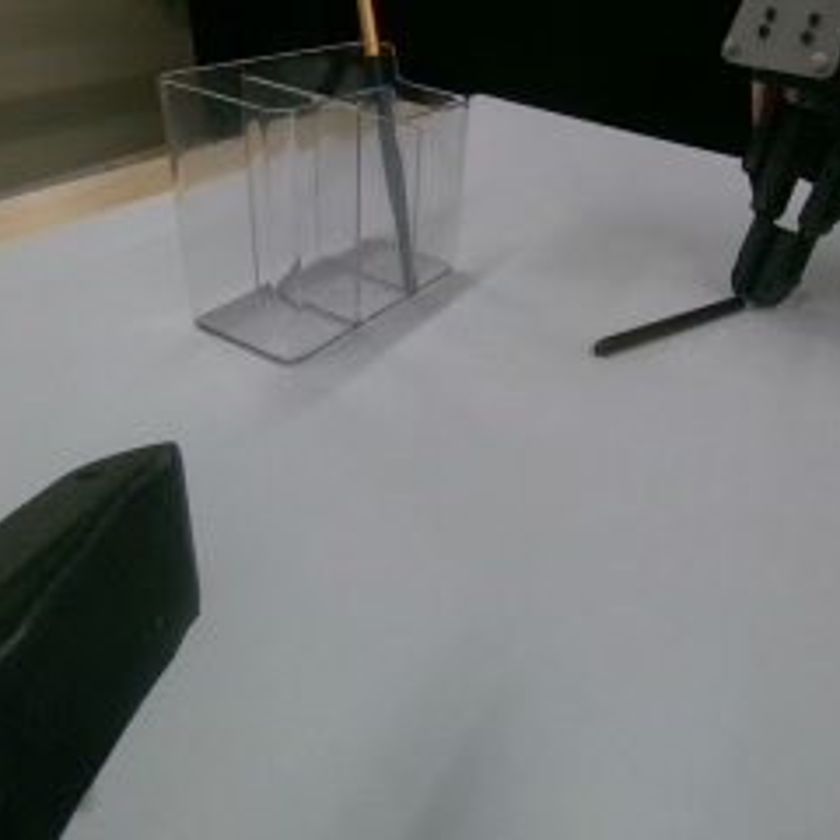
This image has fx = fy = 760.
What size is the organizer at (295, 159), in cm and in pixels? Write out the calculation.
Physical span ≈ 12.7 cm
Opposite edges: (306, 50), (345, 334)
Apparent span = sqrt((345 - 306)^2 + (334 - 50)^2) = 287 px
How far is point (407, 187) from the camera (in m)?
0.330
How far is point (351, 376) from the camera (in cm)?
30.7
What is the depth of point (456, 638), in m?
0.209
